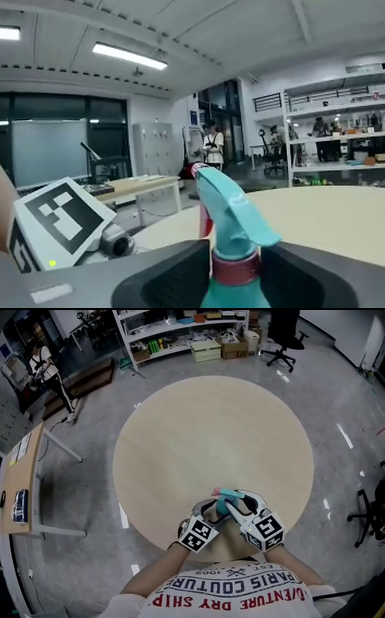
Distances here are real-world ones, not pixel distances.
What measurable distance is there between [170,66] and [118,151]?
2.353m

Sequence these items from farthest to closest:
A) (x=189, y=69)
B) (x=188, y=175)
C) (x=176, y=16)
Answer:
(x=188, y=175), (x=189, y=69), (x=176, y=16)

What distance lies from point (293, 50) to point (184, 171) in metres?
3.956

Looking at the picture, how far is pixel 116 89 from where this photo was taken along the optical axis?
12.338 feet

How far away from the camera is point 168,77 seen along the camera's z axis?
3852 millimetres

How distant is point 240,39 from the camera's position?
2446mm

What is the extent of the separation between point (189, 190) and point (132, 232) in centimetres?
216.5

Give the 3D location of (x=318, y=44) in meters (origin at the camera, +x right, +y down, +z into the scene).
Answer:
(2.025, -1.958, 1.992)

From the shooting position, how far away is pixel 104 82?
3553 millimetres

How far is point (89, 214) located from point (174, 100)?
4.820 metres

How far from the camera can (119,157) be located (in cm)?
416.4

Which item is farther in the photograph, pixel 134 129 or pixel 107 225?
pixel 134 129

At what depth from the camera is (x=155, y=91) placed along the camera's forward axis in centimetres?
442.1

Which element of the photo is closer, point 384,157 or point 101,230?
point 101,230

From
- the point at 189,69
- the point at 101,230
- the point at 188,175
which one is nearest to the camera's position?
the point at 101,230

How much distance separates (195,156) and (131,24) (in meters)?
3.738

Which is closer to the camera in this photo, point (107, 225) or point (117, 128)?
point (107, 225)

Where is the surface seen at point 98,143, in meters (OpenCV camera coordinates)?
(-2.217, -0.246, 3.827)

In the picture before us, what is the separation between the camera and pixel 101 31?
208.4 centimetres

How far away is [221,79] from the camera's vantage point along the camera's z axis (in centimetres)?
357.3

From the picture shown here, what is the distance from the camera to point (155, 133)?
3.959 metres

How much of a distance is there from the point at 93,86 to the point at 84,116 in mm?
689

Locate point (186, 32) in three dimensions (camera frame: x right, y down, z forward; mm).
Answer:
(-189, -1908, 2323)
